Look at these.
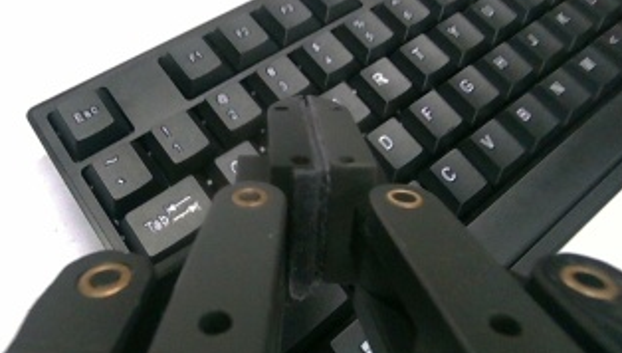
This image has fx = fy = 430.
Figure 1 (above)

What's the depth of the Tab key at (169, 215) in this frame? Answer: 11.2 centimeters.
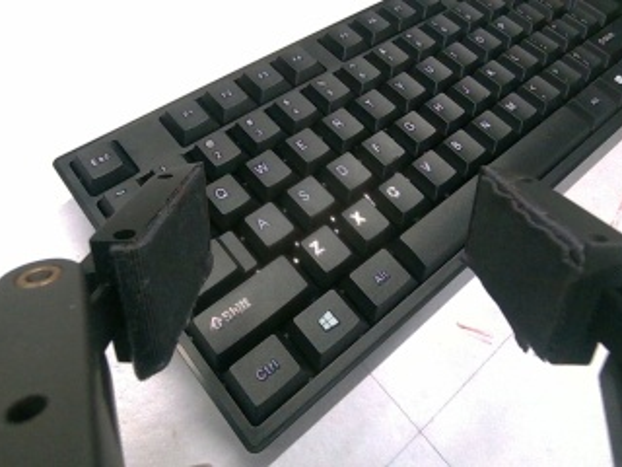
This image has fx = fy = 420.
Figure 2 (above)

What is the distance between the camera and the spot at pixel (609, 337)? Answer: 7.3 centimeters.
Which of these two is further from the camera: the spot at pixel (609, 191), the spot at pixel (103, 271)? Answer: The spot at pixel (609, 191).
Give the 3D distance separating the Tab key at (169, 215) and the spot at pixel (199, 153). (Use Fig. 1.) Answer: 2.0 centimeters.
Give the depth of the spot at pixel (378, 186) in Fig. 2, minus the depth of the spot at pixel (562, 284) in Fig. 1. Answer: 10.2 centimeters.
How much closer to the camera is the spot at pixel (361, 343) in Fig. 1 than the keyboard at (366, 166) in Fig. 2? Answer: 5.9 centimeters.
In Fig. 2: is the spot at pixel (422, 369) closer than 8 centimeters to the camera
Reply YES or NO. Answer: NO.
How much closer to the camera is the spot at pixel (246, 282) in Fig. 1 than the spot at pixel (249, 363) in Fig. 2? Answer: 6.8 centimeters.
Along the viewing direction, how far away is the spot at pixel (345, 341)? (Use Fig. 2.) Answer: 13.1 centimeters.
